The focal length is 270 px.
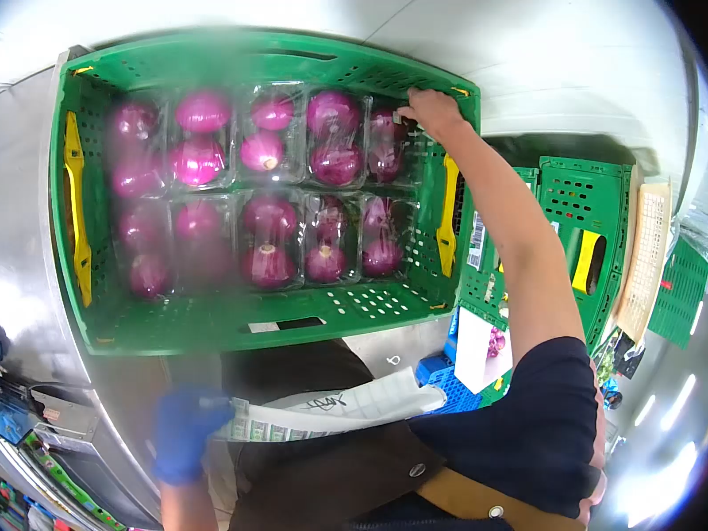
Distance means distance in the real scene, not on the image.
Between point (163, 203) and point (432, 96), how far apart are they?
459 millimetres

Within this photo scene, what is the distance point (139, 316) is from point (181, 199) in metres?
0.210

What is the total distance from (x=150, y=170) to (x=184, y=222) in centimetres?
10.7

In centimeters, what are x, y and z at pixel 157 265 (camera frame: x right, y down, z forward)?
(-32.5, 0.2, 36.8)

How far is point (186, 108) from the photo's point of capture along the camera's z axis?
0.973 feet

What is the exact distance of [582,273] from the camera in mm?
414

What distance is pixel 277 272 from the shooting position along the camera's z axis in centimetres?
45.5

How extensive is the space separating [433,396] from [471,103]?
429 mm

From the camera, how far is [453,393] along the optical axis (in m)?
1.757

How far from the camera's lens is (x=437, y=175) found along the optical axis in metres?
0.473

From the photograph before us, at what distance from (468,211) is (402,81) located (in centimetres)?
24.7

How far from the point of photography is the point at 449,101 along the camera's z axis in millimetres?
363

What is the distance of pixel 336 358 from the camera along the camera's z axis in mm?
540

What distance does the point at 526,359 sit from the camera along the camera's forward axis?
19.3 centimetres

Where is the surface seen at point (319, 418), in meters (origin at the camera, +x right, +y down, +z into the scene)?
(-0.031, 0.155, 0.244)

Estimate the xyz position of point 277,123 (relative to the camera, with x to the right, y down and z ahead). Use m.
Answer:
(-0.116, -0.224, 0.376)

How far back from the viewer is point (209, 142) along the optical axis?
335 millimetres

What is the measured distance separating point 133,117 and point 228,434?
0.444 meters
